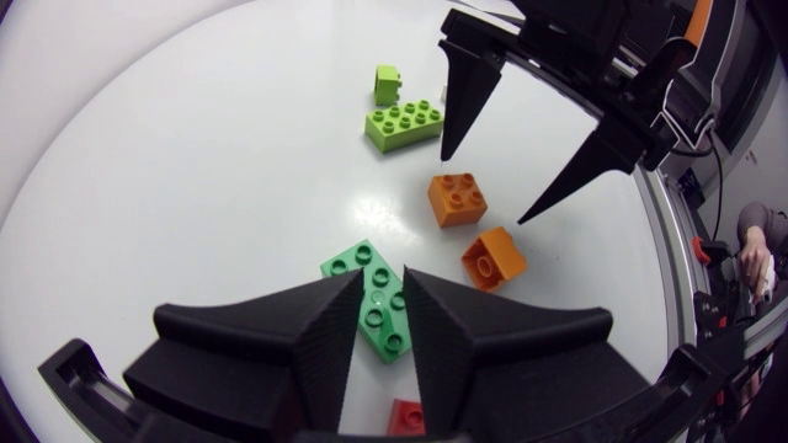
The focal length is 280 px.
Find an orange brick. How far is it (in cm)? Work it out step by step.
Location: (456, 196)
Opposite edges: (431, 203), (481, 195)
Span in pixels = √((481 − 431)² + (203 − 195)²) = 51 px
Real span ≈ 3.5 cm
Distance = focal length × real span ÷ span in pixels = 280 × 3.5 ÷ 51 = 19.2 cm
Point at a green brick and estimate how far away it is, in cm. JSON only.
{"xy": [382, 315], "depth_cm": 12.9}
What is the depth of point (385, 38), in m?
0.381
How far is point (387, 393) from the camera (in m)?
0.123
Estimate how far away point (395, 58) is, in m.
0.338
